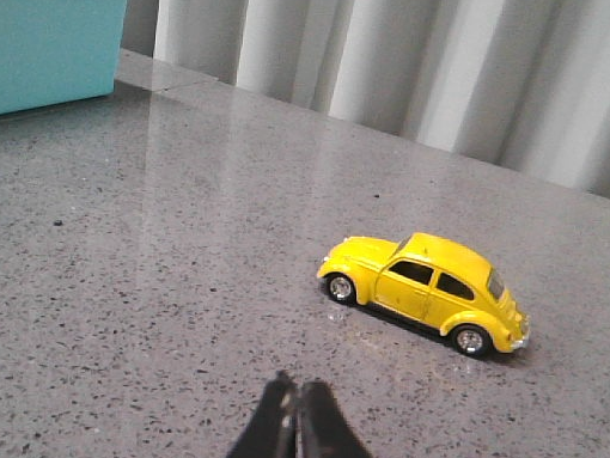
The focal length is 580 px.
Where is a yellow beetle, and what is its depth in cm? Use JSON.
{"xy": [432, 280], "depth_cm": 28.4}
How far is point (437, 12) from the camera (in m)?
0.63
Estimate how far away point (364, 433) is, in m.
0.23
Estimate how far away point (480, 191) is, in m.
0.53
